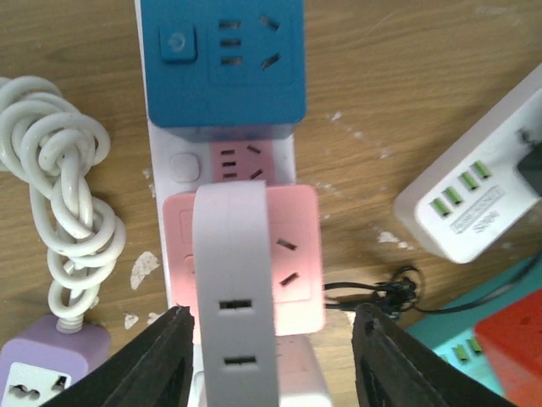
- How far does the camera sit from the spot at pixel 117,34? (Unit: mm) Just the number.
= 202
- Depth-wise, which is further back, the spot at pixel 312,47 or the spot at pixel 220,37?
= spot at pixel 312,47
- Distance of the spot at pixel 129,58 from the lens? (Unit: mm) Just the number.
= 203
